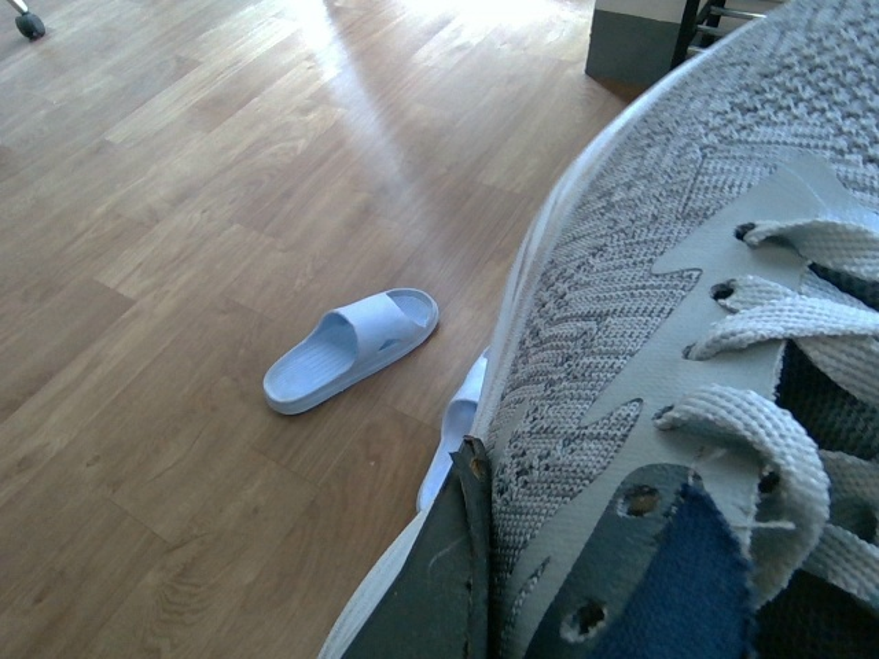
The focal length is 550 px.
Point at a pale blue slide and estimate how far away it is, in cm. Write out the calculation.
Location: (361, 337)
Opposite edges: (265, 390), (431, 298)
Size in pixels = sqrt((431 - 265)^2 + (390 - 298)^2) = 190 px
Physical size ≈ 22.8 cm
Depth = focal length * physical size / size in pixels = 550 * 22.8 / 190 = 66.0 cm
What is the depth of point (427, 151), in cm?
88.6
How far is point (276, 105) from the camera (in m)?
1.029
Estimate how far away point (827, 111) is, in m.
0.104
